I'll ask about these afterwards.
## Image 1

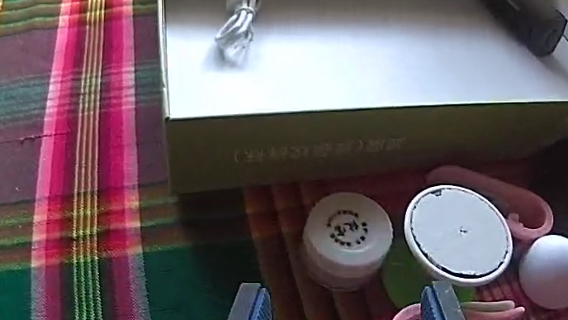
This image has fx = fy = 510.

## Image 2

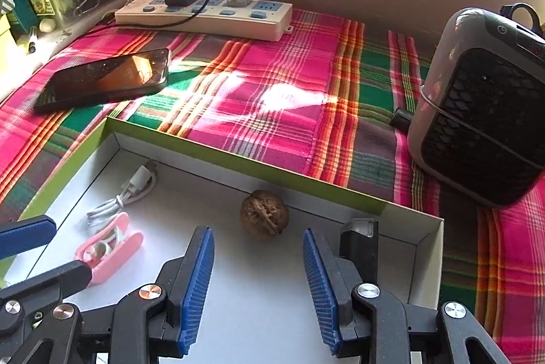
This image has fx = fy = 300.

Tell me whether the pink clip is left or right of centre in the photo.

left

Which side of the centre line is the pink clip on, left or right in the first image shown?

right

